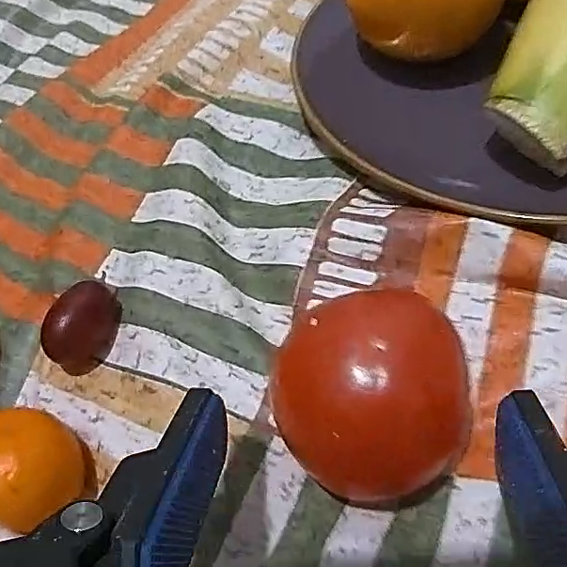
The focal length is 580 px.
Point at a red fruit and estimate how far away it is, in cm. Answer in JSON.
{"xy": [371, 371], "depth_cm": 11.3}
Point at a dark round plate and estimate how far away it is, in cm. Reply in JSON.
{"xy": [408, 125], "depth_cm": 19.5}
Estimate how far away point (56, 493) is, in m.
0.12
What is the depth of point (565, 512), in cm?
7.6
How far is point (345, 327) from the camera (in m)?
0.12
